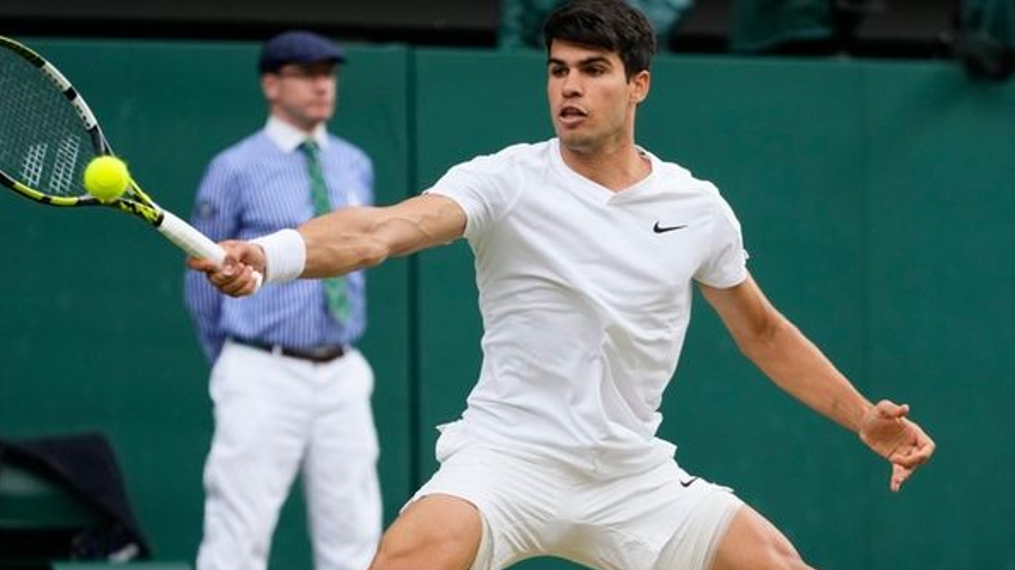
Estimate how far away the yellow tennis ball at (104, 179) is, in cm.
1190.6
